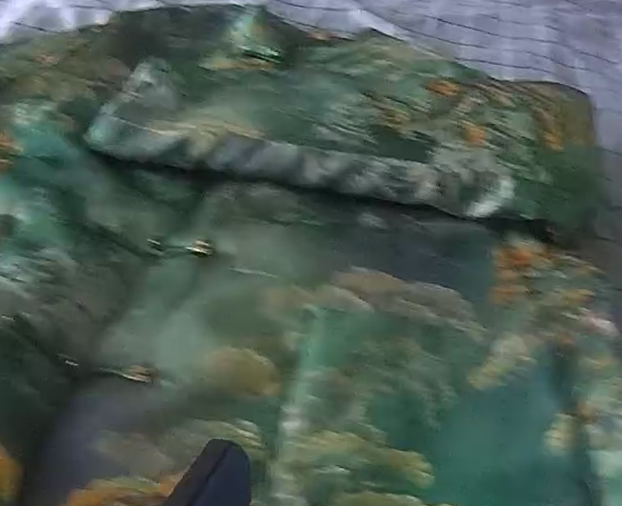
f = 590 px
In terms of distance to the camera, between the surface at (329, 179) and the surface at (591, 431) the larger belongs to the surface at (329, 179).
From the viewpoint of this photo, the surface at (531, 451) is 23 cm away.
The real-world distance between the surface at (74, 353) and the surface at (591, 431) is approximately 24 cm.
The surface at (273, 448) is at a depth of 23 cm.
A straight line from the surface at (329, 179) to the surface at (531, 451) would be 21 cm long.
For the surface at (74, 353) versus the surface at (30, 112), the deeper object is the surface at (30, 112).
